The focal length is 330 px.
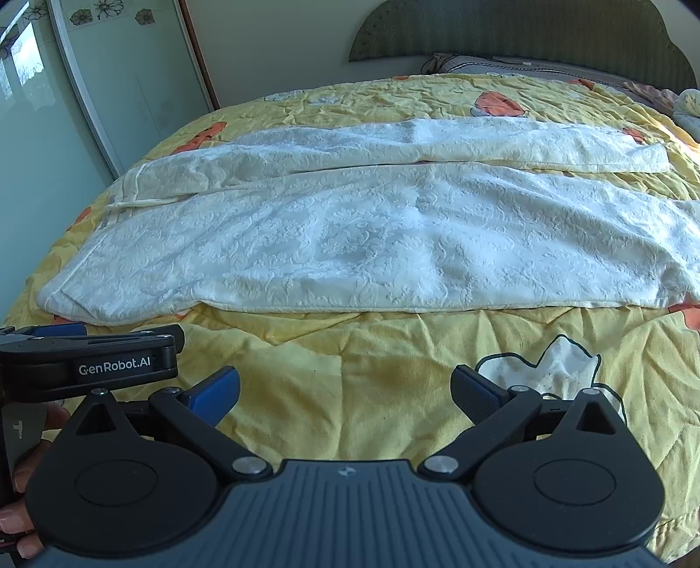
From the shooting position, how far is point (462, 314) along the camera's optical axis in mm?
196

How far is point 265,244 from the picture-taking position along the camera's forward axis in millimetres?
269

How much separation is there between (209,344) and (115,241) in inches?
9.74

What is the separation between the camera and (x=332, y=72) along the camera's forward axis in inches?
52.43

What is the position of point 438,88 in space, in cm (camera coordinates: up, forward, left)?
(43.7, 58.4, -19.7)

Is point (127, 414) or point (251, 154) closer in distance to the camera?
point (127, 414)

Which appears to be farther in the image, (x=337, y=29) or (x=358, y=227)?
(x=337, y=29)

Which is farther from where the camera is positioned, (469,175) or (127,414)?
(469,175)

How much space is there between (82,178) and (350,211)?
101.5cm

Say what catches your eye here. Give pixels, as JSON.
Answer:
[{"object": "green headboard", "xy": [525, 35]}]

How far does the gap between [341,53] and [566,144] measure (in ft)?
4.529

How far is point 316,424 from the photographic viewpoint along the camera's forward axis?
0.164 meters

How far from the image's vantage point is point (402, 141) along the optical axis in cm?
33.3

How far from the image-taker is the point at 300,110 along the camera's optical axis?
1.956 ft

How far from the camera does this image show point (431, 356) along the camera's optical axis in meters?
0.179

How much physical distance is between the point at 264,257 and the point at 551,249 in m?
0.227

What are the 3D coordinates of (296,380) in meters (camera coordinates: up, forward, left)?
(-0.051, 0.182, 0.028)

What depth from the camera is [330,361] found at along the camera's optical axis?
18.9cm
